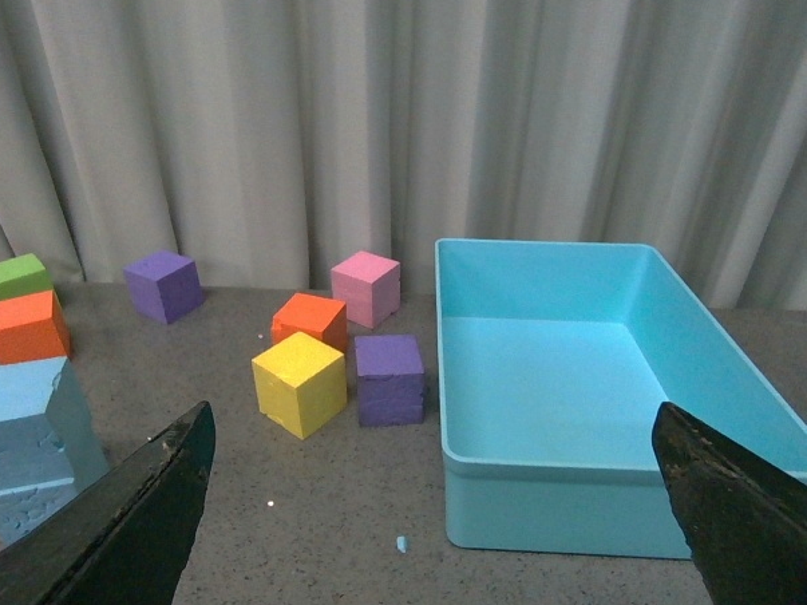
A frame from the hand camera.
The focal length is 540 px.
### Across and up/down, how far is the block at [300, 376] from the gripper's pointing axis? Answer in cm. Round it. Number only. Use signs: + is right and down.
(-8, 21)

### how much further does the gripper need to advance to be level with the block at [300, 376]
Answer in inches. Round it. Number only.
11

